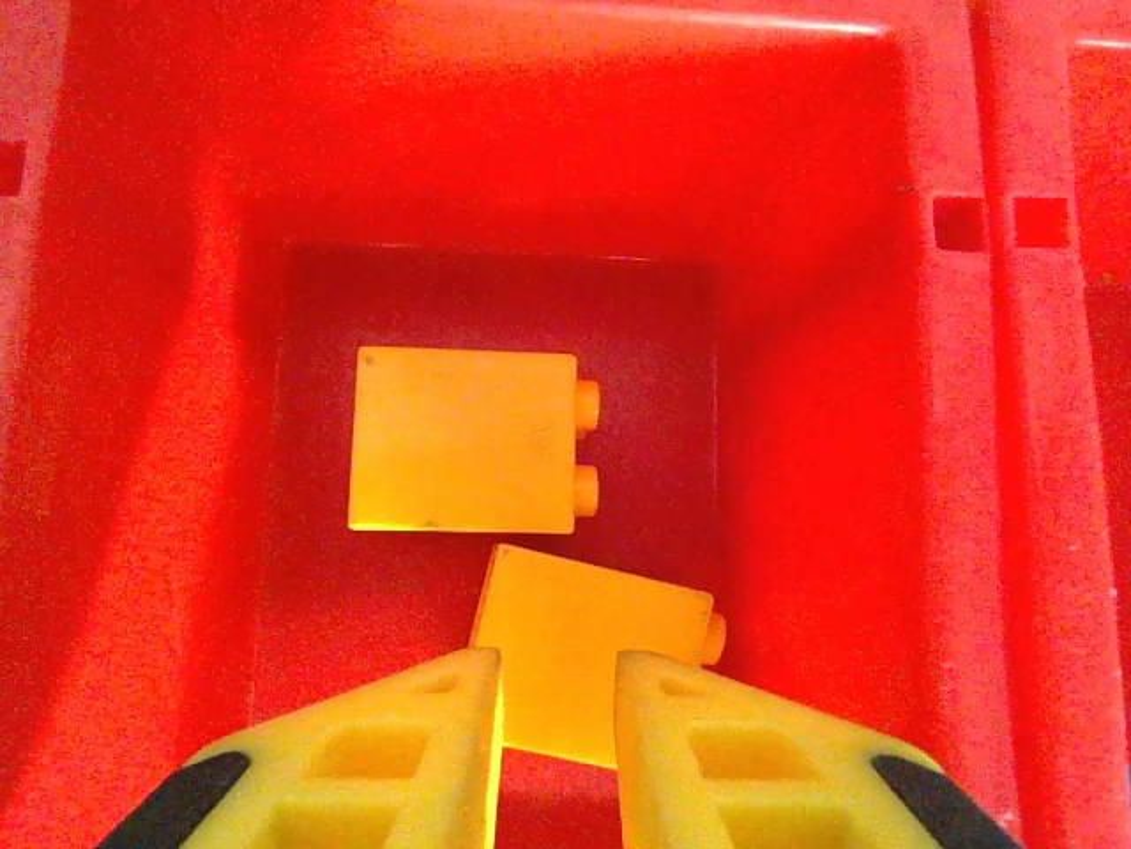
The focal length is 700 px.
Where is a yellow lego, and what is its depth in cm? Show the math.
Location: (465, 434)
Edges: (353, 438), (574, 442)
Size in pixels = √((574 - 353)² + (442 - 438)²) = 221 px
Actual size ≈ 3.8 cm
Depth = focal length · actual size / size in pixels = 700 · 3.8 / 221 = 12.0 cm
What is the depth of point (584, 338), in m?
0.156
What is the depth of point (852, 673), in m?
0.095
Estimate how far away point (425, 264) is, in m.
0.155
